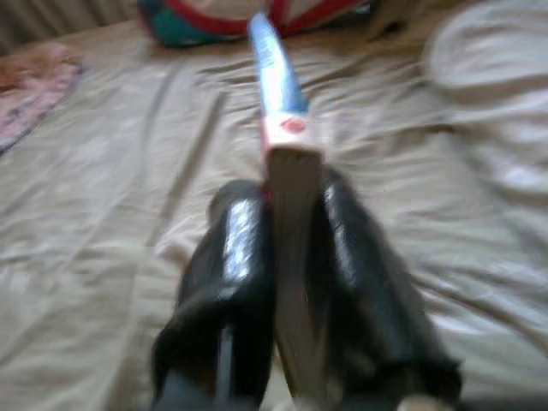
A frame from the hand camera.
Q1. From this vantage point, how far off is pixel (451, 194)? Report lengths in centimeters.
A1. Approximately 37.9 cm.

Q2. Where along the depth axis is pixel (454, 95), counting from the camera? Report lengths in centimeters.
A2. It's 44.4 cm away.

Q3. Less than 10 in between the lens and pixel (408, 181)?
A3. no

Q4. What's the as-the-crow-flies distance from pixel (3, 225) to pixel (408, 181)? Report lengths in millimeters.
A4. roughly 601 mm

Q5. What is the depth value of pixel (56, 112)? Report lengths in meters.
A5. Estimated at 0.844 m.

